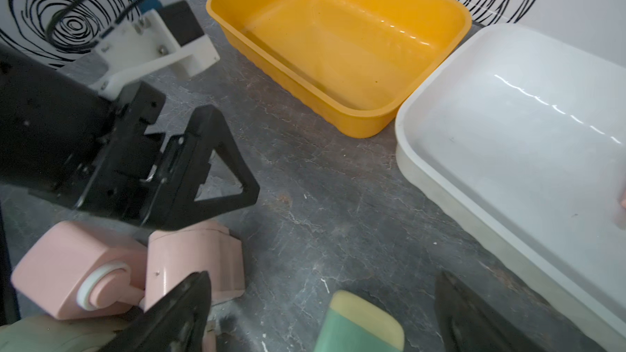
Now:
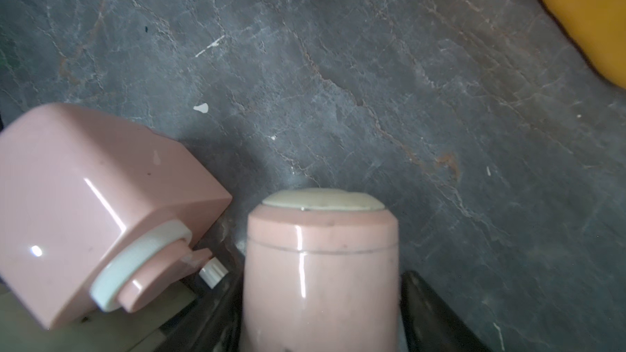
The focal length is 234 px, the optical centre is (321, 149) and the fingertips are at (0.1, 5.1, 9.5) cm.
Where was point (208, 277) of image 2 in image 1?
[142, 305]
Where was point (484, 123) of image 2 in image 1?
[299, 173]
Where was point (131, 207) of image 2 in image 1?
[96, 250]
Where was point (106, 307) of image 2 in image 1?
[83, 305]
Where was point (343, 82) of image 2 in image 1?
[224, 175]
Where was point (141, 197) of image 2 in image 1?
[101, 244]
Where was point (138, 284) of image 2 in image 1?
[98, 289]
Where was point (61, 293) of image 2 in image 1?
[63, 297]
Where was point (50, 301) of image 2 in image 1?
[56, 302]
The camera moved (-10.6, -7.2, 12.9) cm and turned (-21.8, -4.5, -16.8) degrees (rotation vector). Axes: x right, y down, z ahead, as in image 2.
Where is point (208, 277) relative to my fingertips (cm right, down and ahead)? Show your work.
Same point in image 1: (142, 305)
Lens distortion: small
Corrected for the turn = (142, 305) rotated by (21.8, 4.5, 16.8) degrees = (168, 151)
Parallax in y = 151 - 277 = -126 px
Pixels from centre = 151 - 149 = 2 px
Depth = (focal length * move down - pixels from centre * move ahead) / parallax = (234 * (-7.2) - 2 * 12.9) / (-126) = (-1684.8 - 25.8) / (-126) = -1710.6 / (-126) = 13.6 cm
Right of the camera ≈ -6.6 cm
Down from the camera ≈ 6.9 cm
Offset = (right, down, depth) - fingertips = (-6.6, 6.9, 13.6) - (0.1, 5.1, 9.5) = (-6.7, 1.8, 4.1) cm
Would closing now pinch that exact spot? no
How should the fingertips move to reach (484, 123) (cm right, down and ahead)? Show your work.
Same point in image 1: (299, 173)
Lens distortion: small
Corrected for the turn = (299, 173) rotated by (21.8, 4.5, 16.8) degrees = (324, 78)
Parallax in x = 324 - 484 = -160 px
Pixels from centre = 324 - 321 = 3 px
Depth = (focal length * move right - pixels from centre * move ahead) / parallax = (234 * (-10.6) - 3 * 12.9) / (-160) = (-2480.4 - 38.7) / (-160) = -2519.1 / (-160) = 15.7 cm
Right of the camera = (x - centre x) * depth / focal length = (484 - 321) * 15.7 / 234 = 10.9 cm
Down from the camera = (y - centre y) * depth / focal length = (123 - 149) * 15.7 / 234 = -1.7 cm
Offset = (right, down, depth) - fingertips = (10.9, -1.7, 15.7) - (0.1, 5.1, 9.5) = (10.8, -6.8, 6.2) cm
Would closing now pinch that exact spot? no
